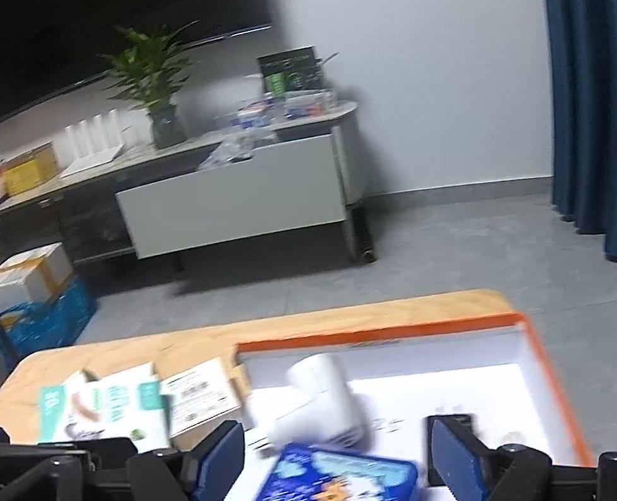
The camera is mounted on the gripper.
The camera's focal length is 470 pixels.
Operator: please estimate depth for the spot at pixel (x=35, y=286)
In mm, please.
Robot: Maybe 1232 mm.
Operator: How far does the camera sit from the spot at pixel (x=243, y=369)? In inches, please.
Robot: I'd estimate 14.9 in.
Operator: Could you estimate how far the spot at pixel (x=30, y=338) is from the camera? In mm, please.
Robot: The depth is 1193 mm.
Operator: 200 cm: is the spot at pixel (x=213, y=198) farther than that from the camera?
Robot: No.
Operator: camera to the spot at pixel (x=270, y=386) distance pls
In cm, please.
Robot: That's 37.8 cm.
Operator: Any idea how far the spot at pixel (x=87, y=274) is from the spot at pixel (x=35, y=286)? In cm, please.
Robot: Best guess: 53.5 cm.
